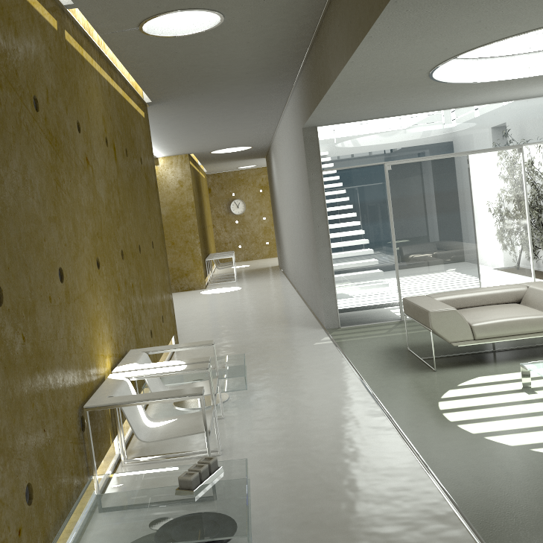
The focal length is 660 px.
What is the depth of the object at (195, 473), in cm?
346.9
